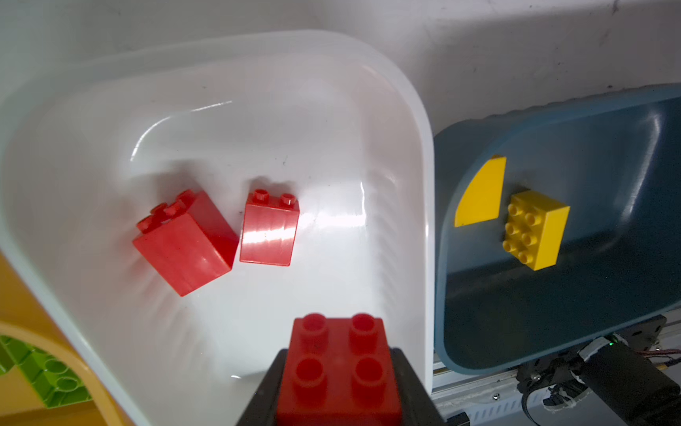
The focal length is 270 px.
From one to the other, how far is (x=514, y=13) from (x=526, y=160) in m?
0.096

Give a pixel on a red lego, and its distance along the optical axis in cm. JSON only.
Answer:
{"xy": [339, 372], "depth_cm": 7.8}

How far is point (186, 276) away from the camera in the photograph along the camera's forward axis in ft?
0.514

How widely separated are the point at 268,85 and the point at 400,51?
81 mm

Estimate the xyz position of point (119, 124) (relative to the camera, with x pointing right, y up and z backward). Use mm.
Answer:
(-118, 44, -142)

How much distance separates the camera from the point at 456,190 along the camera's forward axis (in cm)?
12.9

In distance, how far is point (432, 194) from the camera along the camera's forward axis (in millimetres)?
134

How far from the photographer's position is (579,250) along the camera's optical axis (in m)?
0.258

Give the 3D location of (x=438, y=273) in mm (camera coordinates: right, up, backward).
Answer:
(55, -31, -149)

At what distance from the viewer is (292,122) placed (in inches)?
6.24

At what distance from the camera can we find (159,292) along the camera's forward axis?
0.175 metres

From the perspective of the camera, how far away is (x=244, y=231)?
16.0 cm

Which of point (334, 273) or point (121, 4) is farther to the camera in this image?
point (334, 273)

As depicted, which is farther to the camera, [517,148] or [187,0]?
[517,148]

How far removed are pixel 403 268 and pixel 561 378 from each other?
0.315 metres

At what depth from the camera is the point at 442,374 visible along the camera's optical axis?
28.5 centimetres

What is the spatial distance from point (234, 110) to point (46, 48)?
0.086 meters

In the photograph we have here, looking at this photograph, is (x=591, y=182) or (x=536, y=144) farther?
(x=591, y=182)
